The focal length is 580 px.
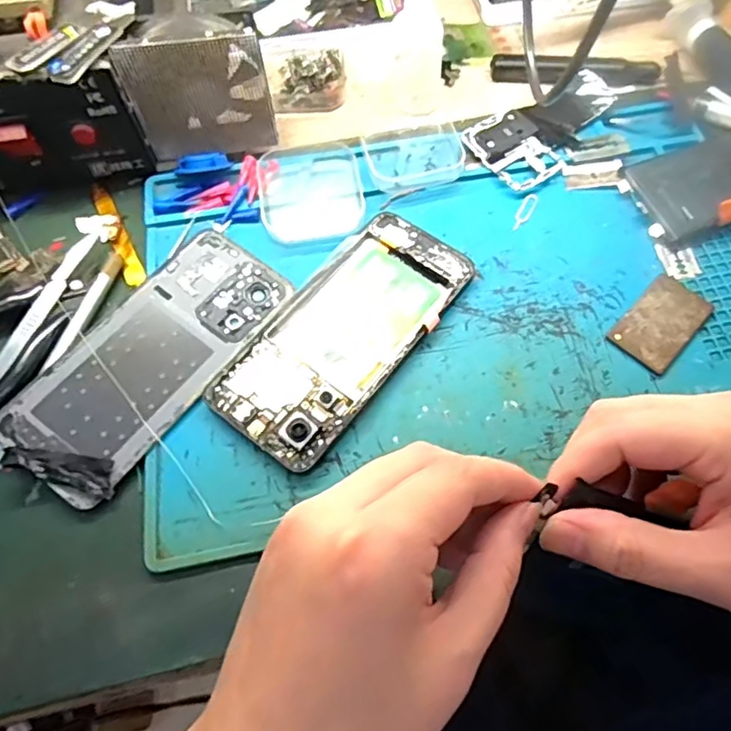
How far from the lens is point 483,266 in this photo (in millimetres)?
351

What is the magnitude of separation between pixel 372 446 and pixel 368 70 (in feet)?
0.937

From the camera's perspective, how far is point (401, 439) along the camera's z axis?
305 millimetres

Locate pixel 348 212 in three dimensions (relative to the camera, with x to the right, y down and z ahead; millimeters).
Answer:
(-10, -99, 374)

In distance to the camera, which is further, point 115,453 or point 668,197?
point 668,197

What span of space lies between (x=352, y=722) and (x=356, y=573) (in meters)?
0.038

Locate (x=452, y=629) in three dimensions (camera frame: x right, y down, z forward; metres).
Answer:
(0.028, 0.082, 0.183)

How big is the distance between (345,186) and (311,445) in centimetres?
17.8

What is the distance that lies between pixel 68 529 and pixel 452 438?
0.192 metres

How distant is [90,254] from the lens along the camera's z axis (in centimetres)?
36.7

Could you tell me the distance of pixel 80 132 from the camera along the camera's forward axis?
1.149ft

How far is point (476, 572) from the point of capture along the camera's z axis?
0.195m

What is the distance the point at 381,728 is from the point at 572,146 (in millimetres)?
358

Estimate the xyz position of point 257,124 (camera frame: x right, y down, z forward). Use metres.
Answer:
(-0.070, -0.159, 0.385)

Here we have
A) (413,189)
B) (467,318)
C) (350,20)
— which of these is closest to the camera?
(467,318)

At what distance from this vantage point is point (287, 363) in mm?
323

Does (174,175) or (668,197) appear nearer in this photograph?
(668,197)

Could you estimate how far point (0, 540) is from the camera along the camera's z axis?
11.85 inches

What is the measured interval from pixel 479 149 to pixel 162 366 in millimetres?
243

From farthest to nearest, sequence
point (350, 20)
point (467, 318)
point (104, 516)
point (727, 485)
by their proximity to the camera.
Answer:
point (350, 20), point (467, 318), point (104, 516), point (727, 485)

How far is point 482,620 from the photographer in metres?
0.185

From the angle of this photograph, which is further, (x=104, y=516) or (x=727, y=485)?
(x=104, y=516)

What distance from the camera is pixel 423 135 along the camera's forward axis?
0.391m
